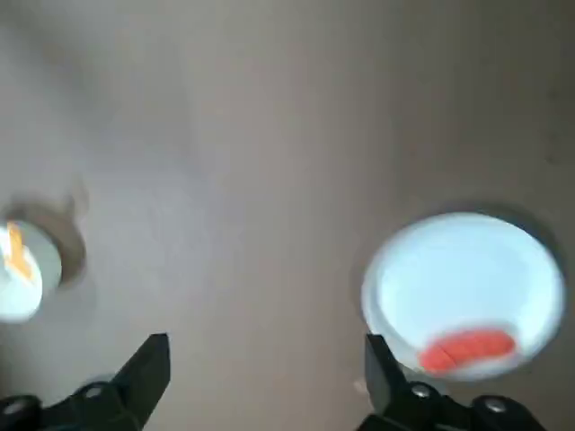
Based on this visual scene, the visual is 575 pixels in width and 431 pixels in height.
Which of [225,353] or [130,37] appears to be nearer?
[130,37]

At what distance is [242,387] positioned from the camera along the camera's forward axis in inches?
17.90

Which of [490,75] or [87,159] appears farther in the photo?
[87,159]

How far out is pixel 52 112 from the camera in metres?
0.38

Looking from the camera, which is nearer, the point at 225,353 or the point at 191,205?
the point at 191,205

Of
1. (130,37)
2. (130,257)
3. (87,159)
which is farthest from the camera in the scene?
(130,257)

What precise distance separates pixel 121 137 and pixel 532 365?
51.3cm

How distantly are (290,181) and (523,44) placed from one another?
235 millimetres

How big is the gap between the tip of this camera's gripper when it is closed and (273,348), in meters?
0.29

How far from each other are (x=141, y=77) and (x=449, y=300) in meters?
0.40

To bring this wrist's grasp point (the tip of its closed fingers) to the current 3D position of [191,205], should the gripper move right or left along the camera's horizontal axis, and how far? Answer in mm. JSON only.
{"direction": "left", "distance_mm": 100}

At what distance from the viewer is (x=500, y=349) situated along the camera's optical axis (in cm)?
35.5

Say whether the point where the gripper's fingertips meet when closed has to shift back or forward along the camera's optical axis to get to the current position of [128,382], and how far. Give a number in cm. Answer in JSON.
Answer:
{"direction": "back", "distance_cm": 4.9}

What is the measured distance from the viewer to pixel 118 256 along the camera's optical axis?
1.398 feet

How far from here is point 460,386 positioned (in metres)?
0.40

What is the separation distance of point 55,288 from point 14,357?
0.16 meters

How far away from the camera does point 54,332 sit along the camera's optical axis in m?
0.48

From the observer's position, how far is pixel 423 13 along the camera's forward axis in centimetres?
29.7

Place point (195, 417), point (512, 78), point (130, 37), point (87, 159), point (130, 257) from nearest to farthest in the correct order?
point (512, 78) → point (130, 37) → point (87, 159) → point (130, 257) → point (195, 417)

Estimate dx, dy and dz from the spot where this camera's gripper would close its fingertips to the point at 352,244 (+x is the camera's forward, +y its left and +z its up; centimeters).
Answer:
(21.5, -7.7, 2.5)

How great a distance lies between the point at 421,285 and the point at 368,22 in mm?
261

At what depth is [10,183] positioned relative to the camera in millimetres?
420

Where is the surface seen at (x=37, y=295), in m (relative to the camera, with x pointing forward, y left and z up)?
(0.409, 0.298, -0.094)

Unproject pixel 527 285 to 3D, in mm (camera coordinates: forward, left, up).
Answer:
(345, -239, -69)

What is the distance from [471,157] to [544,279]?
0.460ft

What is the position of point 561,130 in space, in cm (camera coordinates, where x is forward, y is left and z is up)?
(30.6, -24.2, 7.7)

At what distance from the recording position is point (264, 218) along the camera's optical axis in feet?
1.24
